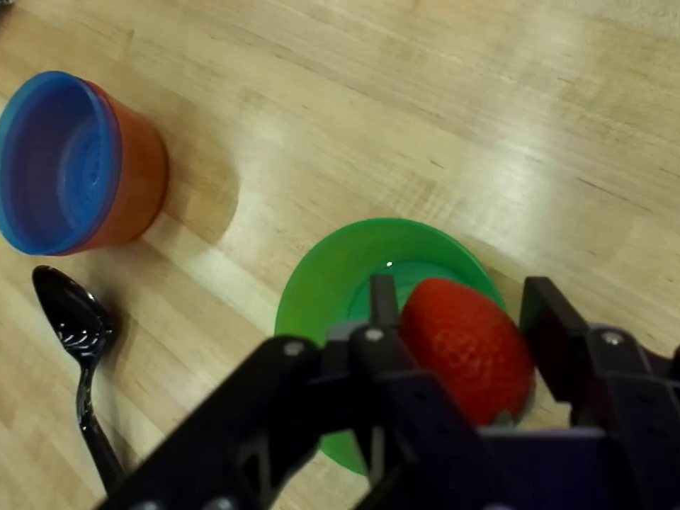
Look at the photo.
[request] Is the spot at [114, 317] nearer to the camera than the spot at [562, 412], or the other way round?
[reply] spot at [562, 412]
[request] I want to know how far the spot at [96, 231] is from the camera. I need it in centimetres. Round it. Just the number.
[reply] 33
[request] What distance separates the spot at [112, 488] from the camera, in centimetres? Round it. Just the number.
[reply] 37
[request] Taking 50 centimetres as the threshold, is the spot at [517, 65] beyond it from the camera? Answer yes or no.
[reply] no
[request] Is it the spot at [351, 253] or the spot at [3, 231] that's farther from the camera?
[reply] spot at [3, 231]
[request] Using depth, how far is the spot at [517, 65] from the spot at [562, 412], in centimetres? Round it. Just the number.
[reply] 18
